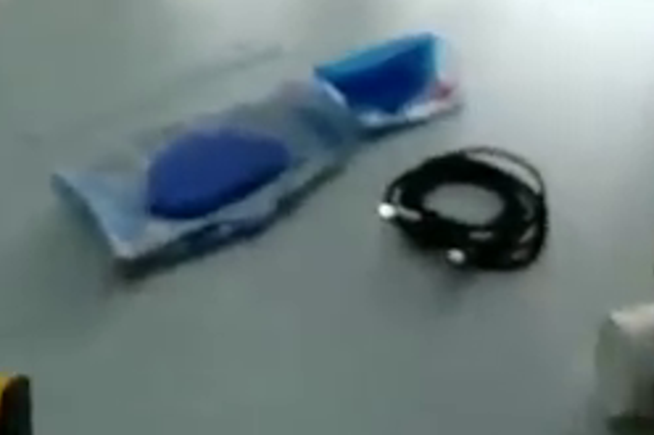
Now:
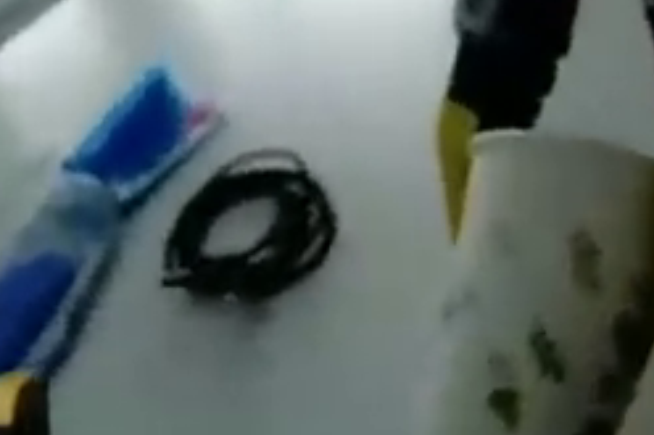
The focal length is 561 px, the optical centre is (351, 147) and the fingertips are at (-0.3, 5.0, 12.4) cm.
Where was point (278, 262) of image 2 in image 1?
[493, 246]
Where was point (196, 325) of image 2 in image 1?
[405, 263]
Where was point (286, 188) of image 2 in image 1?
[516, 195]
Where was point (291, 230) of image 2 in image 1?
[509, 226]
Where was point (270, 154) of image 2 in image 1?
[511, 159]
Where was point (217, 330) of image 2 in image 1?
[424, 276]
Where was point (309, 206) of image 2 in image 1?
[528, 218]
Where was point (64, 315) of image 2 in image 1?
[274, 195]
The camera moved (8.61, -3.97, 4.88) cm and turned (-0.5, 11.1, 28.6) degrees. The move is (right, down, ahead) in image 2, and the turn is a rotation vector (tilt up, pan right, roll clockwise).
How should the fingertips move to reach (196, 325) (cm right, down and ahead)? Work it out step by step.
In image 1: (405, 263)
Lens distortion: too large to triangulate
Depth ≈ 29.4 cm
Right of the camera ≈ -8.6 cm
Down from the camera ≈ 9.9 cm
From the fingertips = (right, down, depth) - fingertips = (-8.6, 9.9, 29.4) - (-0.3, 5.0, 12.4) = (-8.3, 4.9, 17.0) cm
Is that point where the fingertips would close? no
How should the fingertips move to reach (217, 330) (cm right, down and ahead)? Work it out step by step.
In image 1: (424, 276)
Lens distortion: too large to triangulate
Depth ≈ 28.7 cm
Right of the camera ≈ -7.2 cm
Down from the camera ≈ 9.9 cm
From the fingertips = (right, down, depth) - fingertips = (-7.2, 9.9, 28.7) - (-0.3, 5.0, 12.4) = (-6.9, 4.9, 16.3) cm
Is that point where the fingertips would close? no
